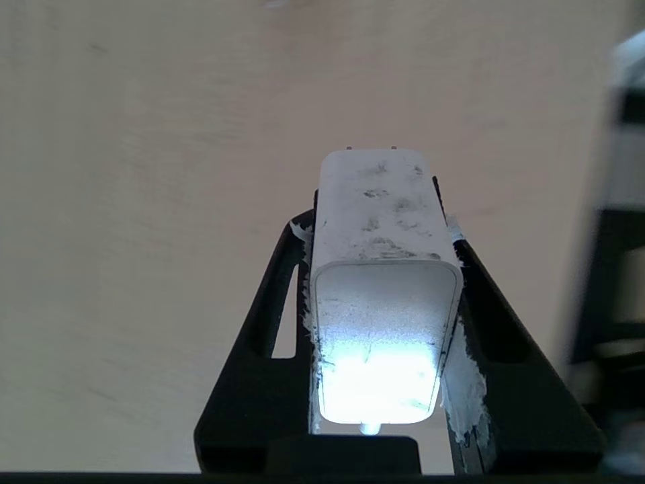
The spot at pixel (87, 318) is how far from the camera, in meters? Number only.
0.196
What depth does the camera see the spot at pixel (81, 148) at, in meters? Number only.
0.186
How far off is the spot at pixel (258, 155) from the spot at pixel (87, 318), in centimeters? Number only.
10.5
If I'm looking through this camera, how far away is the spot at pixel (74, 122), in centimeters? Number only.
18.4
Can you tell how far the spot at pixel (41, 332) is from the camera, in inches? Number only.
7.8
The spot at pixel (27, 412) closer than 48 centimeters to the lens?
yes
